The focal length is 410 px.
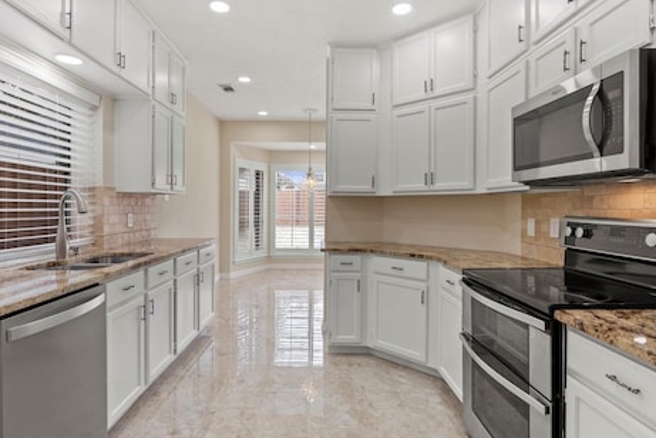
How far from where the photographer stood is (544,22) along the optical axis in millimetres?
2146

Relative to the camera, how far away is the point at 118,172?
331 cm

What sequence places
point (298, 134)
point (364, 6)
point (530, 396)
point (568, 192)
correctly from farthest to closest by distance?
point (298, 134)
point (364, 6)
point (568, 192)
point (530, 396)

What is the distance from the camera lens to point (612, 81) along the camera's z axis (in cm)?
152

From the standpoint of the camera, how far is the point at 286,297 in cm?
564

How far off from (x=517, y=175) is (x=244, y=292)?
4.55 metres

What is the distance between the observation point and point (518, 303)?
5.54 ft

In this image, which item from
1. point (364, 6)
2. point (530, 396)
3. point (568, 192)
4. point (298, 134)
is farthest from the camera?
point (298, 134)

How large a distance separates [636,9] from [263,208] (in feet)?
23.1

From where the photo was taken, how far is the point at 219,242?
6.99 metres

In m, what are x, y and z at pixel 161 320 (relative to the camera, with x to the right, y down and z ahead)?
(-1.16, 0.70, 2.83)

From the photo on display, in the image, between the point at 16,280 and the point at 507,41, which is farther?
the point at 507,41

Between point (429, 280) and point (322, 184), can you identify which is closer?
point (429, 280)

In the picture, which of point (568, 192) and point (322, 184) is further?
point (322, 184)

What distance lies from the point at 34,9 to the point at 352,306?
2822 mm

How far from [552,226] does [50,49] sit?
312 cm

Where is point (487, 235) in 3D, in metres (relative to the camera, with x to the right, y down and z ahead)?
(1.29, 0.13, 3.35)

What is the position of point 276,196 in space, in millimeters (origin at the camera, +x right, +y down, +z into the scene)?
(-1036, -452, 8212)

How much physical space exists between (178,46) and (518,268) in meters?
3.33

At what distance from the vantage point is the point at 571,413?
1.41 meters

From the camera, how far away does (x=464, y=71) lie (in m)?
3.05

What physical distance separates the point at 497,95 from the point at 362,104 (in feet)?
4.05

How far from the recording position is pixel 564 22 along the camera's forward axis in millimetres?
1970
